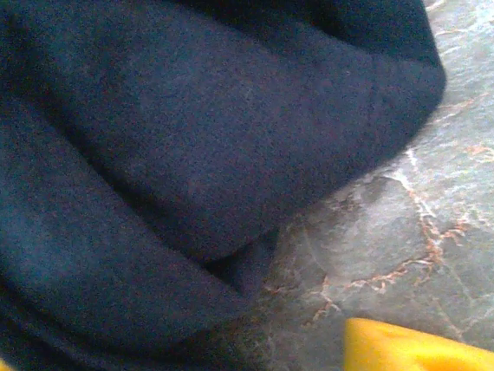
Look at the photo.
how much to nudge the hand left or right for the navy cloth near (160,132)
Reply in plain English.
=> The side offset from the fingertips to the navy cloth near (160,132) works out to 0.6in left.
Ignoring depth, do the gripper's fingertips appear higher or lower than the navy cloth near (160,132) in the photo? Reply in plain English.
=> The gripper's fingertips are lower in the photo.
